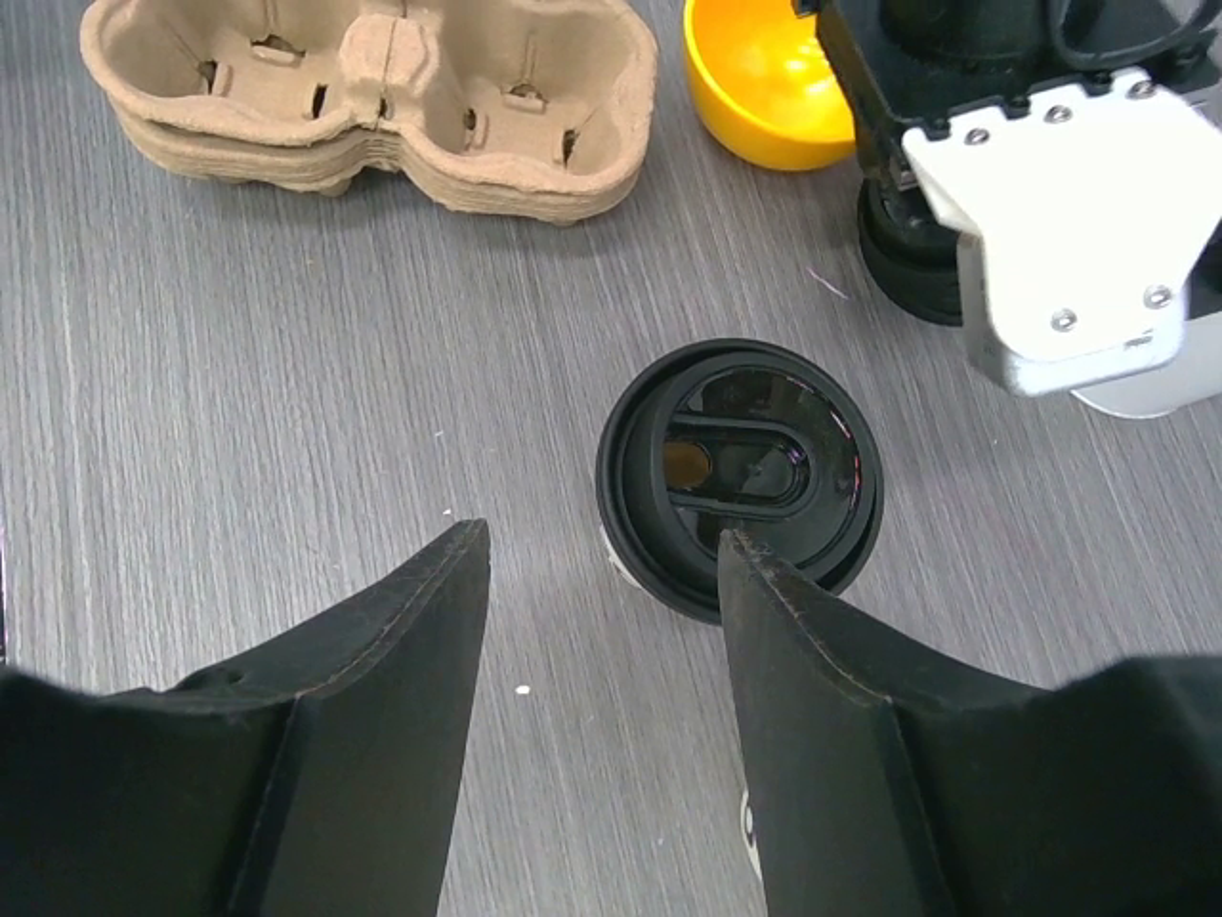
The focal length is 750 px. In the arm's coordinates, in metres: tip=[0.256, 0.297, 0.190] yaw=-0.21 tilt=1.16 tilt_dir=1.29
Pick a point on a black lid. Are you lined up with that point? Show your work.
Black lid: at (732, 434)
Going straight down, the gripper lands at: (539, 611)
Gap right in the image: about 0.046 m
Gap up in the image: about 0.042 m
Image right, in the arm's axes = (cos(yaw), sin(yaw)) = (cos(-0.21), sin(-0.21)) = (0.978, -0.208)
Image up, in the arm's axes = (-sin(yaw), cos(yaw)) = (0.208, 0.978)
Move = gap right * image right + gap up * image up = 0.046 * (0.978, -0.208) + 0.042 * (0.208, 0.978) = (0.054, 0.032) m
Goal = tip + move = (0.256, 0.297) + (0.054, 0.032) = (0.310, 0.329) m
Distance to move = sqrt(0.054^2 + 0.032^2) = 0.063 m
Lined up (within 0.02 m)? 0.063 >= 0.02, so no
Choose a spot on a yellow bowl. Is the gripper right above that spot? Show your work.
Yellow bowl: at (766, 90)
Going straight down, the gripper lands at: (539, 611)
Gap right in the image: about 0.103 m
Gap up in the image: about 0.254 m
Image right, in the arm's axes = (cos(yaw), sin(yaw)) = (cos(-0.21), sin(-0.21)) = (0.978, -0.208)
Image up, in the arm's axes = (-sin(yaw), cos(yaw)) = (0.208, 0.978)
Move = gap right * image right + gap up * image up = 0.103 * (0.978, -0.208) + 0.254 * (0.208, 0.978) = (0.154, 0.227) m
Goal = tip + move = (0.256, 0.297) + (0.154, 0.227) = (0.410, 0.524) m
Distance to move = sqrt(0.154^2 + 0.227^2) = 0.274 m
Lined up (within 0.02 m)? 0.274 >= 0.02, so no
